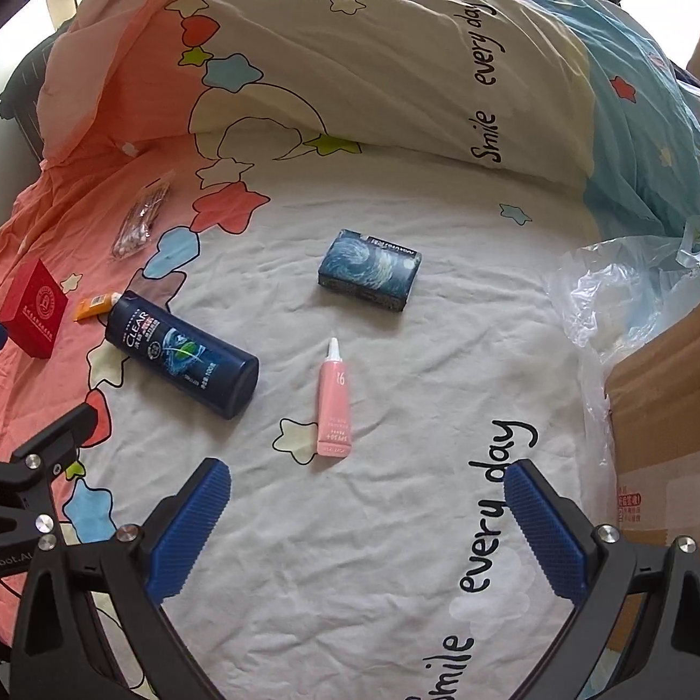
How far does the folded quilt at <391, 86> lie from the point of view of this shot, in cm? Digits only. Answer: 22.9
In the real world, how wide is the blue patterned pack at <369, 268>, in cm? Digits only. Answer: 6.4
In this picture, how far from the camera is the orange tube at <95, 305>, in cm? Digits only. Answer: 21.5
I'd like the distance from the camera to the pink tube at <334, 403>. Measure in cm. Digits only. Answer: 19.1
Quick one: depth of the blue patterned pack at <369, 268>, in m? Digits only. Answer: 0.216
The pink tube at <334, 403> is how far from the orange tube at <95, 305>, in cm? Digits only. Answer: 23.4
